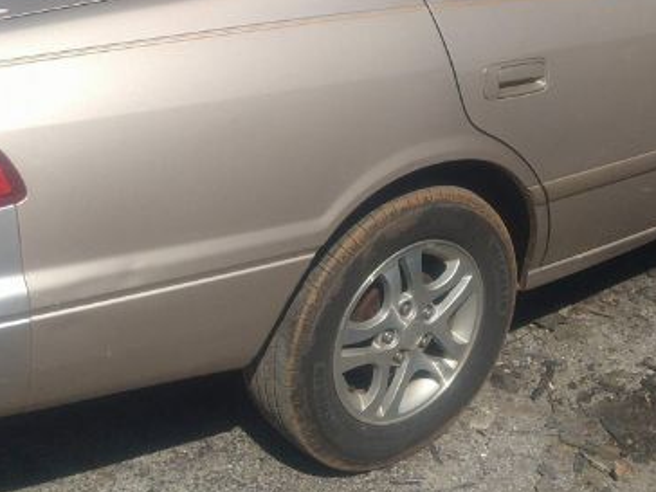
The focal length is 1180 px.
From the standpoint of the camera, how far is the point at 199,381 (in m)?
3.36

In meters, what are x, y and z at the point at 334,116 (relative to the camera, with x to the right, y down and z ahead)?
(0.01, -0.28, 2.52)

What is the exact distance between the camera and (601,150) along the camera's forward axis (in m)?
3.10

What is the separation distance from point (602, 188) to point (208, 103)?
129 cm

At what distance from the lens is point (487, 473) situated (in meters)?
3.00

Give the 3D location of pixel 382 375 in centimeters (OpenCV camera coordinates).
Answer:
(14, 32, 292)

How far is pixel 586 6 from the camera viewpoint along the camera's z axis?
2987 mm

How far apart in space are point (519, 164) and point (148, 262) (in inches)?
40.2

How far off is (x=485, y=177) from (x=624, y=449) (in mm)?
809

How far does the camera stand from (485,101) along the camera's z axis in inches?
109

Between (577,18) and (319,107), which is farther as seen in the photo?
(577,18)

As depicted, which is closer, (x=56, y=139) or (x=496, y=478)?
(x=56, y=139)

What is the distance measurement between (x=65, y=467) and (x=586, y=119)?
62.1 inches

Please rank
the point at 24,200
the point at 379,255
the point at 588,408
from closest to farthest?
the point at 24,200 → the point at 379,255 → the point at 588,408

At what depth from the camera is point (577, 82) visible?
2.95 m

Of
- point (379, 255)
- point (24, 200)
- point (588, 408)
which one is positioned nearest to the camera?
point (24, 200)

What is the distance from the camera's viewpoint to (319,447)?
2.84 m

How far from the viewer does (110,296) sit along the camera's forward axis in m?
2.36

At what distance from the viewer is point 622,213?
131 inches

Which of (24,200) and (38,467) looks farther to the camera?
(38,467)

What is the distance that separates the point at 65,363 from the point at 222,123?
0.57 meters

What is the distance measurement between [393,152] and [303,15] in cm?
37

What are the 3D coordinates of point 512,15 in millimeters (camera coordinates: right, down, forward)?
(449, -561, 2823)
